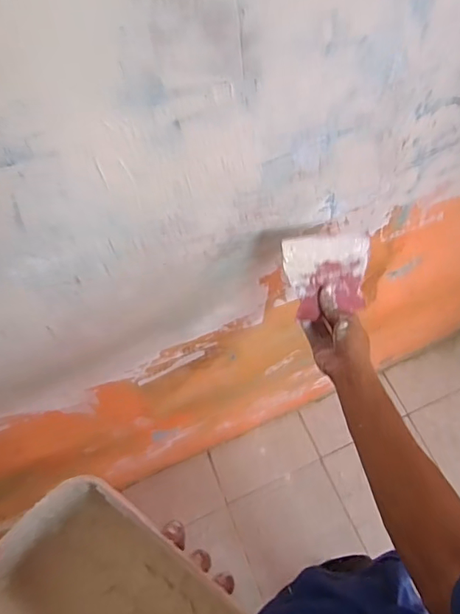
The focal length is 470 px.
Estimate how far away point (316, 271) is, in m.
0.600
